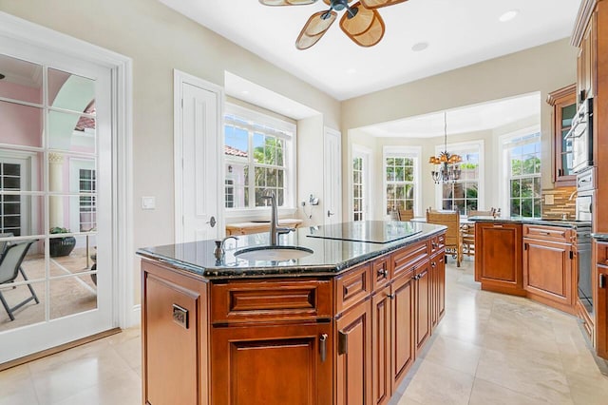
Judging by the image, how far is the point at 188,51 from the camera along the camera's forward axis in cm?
308

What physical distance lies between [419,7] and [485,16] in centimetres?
81

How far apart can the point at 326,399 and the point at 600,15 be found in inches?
115

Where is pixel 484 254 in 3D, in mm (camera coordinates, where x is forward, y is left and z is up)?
(3604, -2244, -642)

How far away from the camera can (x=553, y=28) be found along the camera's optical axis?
337 cm

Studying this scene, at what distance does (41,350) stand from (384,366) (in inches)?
96.8

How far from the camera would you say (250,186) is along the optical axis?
4805 millimetres

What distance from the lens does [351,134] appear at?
5.93m

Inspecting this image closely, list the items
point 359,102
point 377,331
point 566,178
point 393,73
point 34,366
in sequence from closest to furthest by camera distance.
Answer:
point 377,331
point 34,366
point 566,178
point 393,73
point 359,102

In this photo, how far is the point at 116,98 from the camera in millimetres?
2529

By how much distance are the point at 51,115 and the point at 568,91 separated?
4995 millimetres

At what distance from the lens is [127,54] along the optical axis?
258cm

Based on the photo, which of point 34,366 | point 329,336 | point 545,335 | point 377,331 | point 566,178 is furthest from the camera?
point 566,178

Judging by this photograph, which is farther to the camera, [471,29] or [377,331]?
[471,29]

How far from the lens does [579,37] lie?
245cm

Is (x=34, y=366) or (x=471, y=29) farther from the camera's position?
(x=471, y=29)

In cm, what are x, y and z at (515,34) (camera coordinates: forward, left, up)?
(349, -254, 202)

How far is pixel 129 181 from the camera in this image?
256 cm

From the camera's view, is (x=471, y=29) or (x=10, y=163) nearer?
(x=10, y=163)

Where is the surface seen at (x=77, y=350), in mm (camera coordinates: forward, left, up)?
(2184, 1702, -1110)

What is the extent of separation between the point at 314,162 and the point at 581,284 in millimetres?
3827

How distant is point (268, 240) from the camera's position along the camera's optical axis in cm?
179

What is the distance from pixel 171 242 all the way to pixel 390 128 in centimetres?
576
